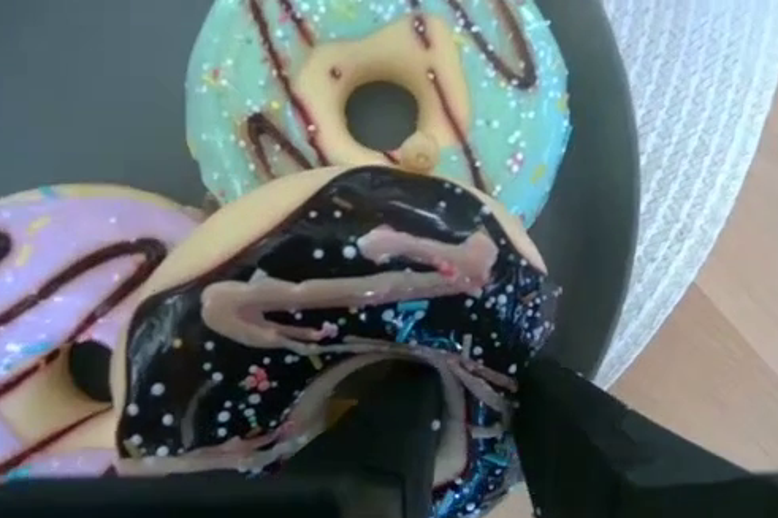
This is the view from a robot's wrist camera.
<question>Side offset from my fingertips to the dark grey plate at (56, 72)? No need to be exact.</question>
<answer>Just about 11 cm left.</answer>
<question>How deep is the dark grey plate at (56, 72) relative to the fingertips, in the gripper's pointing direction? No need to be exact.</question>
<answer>Roughly 4 cm.</answer>
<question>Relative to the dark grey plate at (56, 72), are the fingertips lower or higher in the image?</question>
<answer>The fingertips are lower in the image.</answer>
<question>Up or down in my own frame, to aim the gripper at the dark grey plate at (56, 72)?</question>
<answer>Go up.</answer>
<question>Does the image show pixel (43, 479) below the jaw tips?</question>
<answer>Yes.</answer>
